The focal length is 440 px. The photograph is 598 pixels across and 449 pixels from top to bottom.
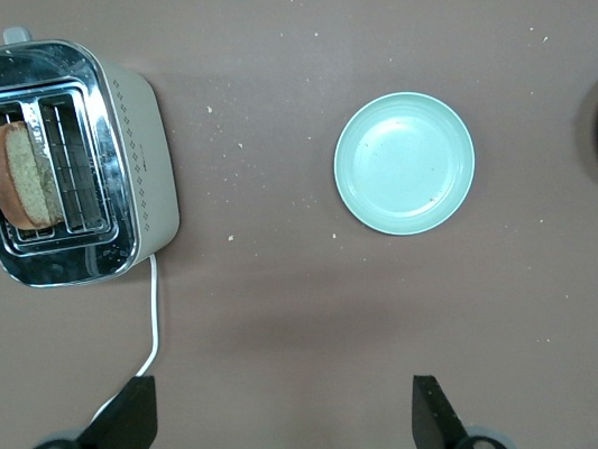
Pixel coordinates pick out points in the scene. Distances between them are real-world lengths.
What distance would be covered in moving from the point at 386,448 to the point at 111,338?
464 mm

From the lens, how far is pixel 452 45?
0.59 meters

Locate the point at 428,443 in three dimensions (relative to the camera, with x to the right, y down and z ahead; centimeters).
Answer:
(3.9, 6.6, 12.9)

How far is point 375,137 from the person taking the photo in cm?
60.9

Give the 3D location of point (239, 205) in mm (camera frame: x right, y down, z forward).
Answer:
(-85, -27, 631)

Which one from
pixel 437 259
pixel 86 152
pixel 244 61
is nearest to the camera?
pixel 86 152

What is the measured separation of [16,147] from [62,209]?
0.233 feet

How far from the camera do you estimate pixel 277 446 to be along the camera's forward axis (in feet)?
2.27

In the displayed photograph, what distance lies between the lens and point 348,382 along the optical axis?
2.214ft

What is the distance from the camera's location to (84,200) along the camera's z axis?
1.529 ft

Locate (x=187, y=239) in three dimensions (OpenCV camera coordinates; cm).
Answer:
(-16.1, 2.2, 63.9)

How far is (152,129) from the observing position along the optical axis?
1.799ft

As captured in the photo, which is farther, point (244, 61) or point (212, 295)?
point (212, 295)

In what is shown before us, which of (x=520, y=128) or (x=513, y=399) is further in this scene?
(x=513, y=399)

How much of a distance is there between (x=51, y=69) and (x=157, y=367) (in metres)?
0.44

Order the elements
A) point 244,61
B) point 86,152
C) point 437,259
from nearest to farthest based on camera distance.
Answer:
point 86,152, point 244,61, point 437,259

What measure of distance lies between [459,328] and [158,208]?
47.2 cm

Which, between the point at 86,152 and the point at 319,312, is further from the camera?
the point at 319,312

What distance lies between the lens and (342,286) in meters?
0.65

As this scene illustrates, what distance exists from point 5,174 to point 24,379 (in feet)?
1.41

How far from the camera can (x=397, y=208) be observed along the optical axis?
62.5 centimetres

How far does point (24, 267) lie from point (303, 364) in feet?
1.31

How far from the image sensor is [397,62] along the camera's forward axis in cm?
59.9
